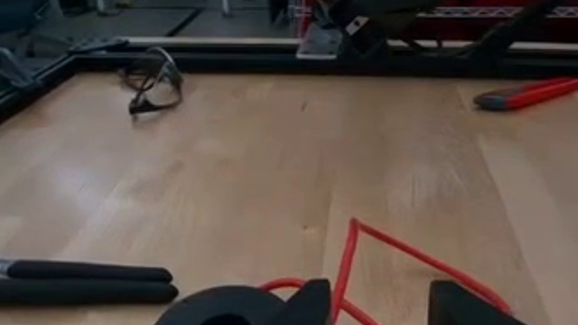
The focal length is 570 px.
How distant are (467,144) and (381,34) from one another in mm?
129

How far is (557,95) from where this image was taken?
61.8 cm

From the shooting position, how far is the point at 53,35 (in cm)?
387.2

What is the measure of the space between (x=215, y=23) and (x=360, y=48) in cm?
392.9

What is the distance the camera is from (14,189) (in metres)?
0.462

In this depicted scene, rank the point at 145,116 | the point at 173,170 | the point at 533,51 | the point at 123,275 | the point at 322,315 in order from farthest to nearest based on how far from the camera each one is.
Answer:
the point at 533,51 → the point at 145,116 → the point at 173,170 → the point at 123,275 → the point at 322,315

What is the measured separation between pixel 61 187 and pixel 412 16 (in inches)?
12.36

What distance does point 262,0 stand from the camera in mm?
4949

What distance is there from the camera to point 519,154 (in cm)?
48.8

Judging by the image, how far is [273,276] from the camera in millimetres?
344

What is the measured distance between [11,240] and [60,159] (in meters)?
0.129

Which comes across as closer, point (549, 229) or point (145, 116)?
point (549, 229)

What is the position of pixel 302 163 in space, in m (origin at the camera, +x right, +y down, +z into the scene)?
(0.013, 0.001, 0.486)

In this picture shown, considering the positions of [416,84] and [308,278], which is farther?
[416,84]

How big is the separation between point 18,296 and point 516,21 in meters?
0.588

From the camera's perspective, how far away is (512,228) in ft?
1.245

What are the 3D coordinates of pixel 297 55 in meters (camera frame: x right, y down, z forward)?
(0.012, -0.133, 0.720)

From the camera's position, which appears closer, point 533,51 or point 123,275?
point 123,275

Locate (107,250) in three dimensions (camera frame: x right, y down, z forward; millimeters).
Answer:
(-119, 59, 379)

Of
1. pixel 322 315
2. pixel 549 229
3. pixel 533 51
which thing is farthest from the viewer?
pixel 533 51

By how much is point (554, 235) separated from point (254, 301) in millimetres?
222

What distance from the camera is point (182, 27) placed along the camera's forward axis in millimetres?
4289

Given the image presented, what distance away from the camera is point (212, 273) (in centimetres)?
35.1
